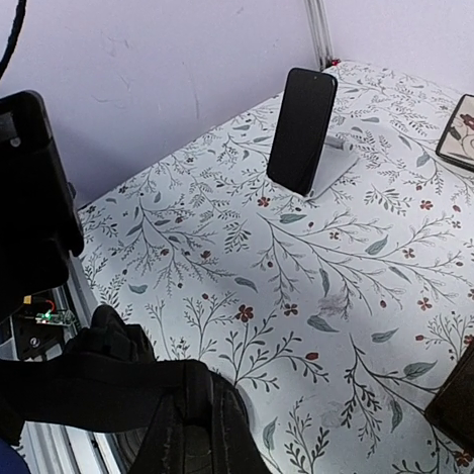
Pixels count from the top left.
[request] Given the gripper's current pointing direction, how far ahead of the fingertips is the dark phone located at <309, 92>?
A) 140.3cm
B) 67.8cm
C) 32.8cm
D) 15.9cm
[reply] C
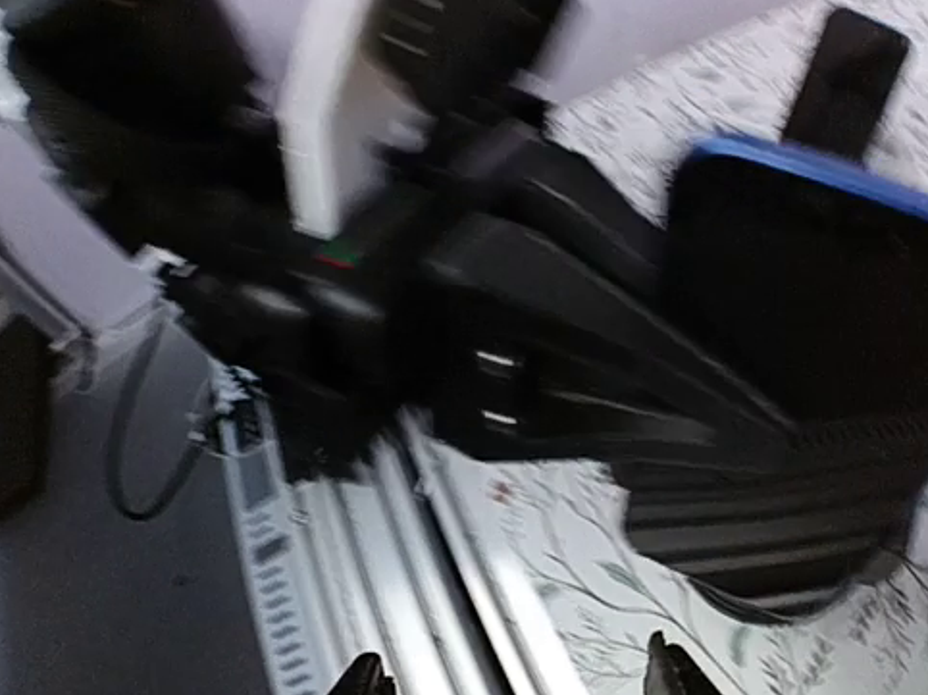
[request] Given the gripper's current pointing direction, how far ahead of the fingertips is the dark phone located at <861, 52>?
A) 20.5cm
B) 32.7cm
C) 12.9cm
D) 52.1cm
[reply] B
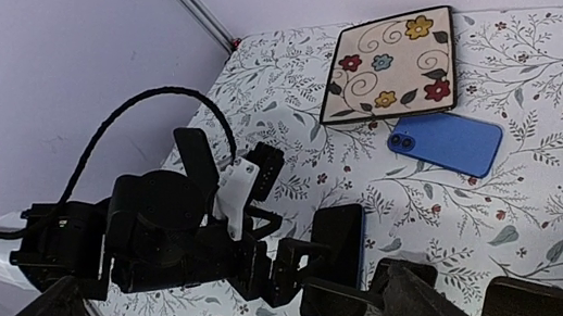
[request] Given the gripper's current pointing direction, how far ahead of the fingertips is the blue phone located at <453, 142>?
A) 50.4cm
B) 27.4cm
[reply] B
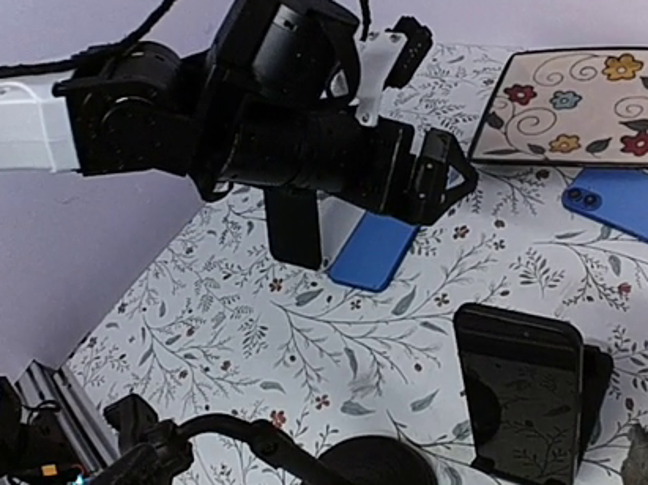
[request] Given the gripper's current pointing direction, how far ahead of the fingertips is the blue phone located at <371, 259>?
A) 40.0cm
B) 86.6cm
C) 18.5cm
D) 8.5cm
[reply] A
